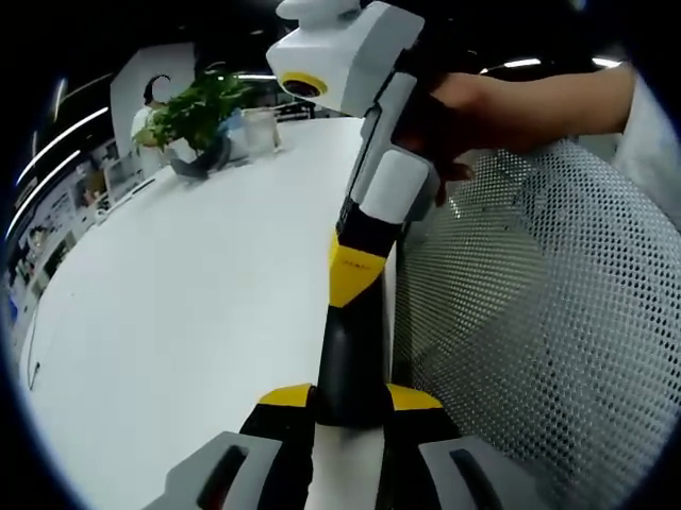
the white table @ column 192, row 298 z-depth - 18 cm.
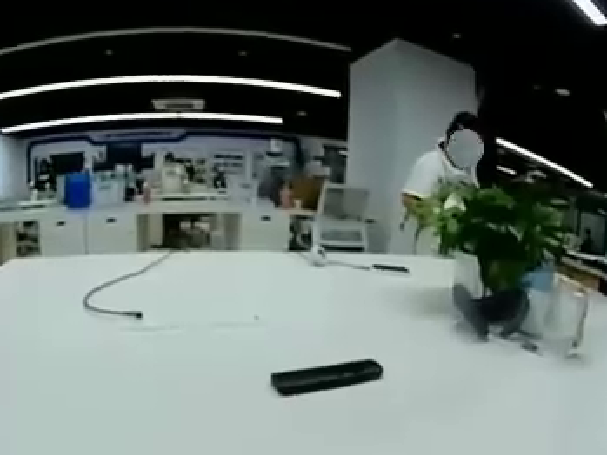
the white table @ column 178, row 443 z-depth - 28 cm.
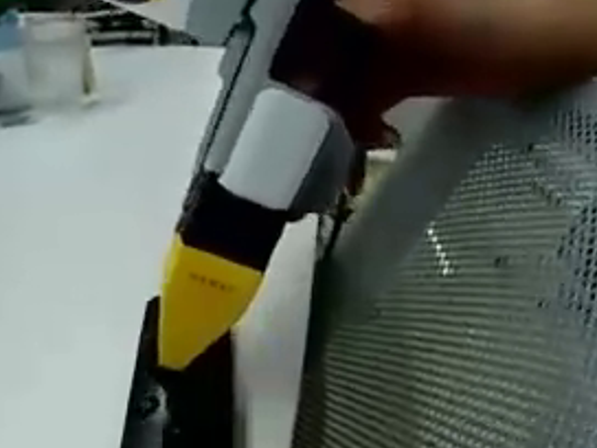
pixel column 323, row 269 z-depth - 26 cm.
